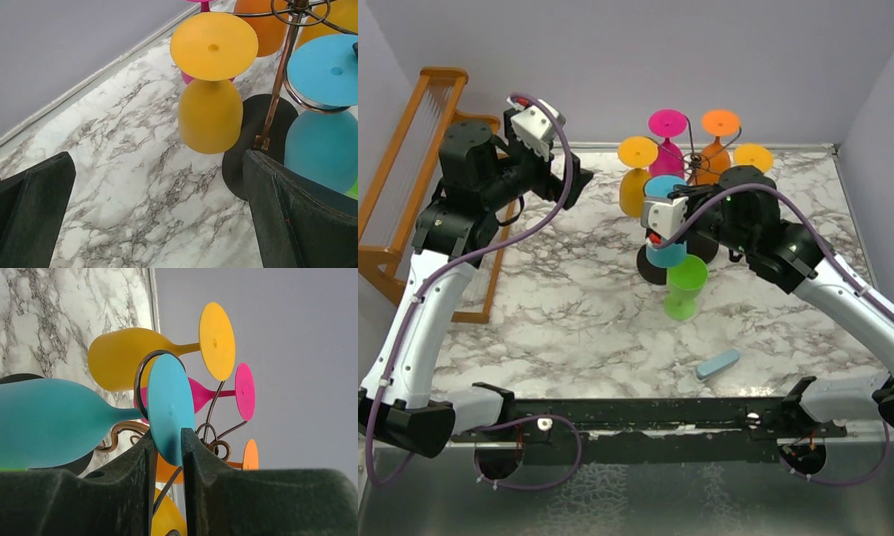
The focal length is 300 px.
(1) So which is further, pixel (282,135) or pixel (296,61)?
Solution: pixel (282,135)
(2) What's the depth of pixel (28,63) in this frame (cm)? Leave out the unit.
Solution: 56.8
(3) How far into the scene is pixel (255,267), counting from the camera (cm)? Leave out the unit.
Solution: 48.1
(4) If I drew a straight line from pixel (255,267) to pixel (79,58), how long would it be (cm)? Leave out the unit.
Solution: 52.9
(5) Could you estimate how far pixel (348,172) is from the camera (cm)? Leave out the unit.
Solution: 25.8
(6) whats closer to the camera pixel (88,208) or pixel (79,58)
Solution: pixel (88,208)
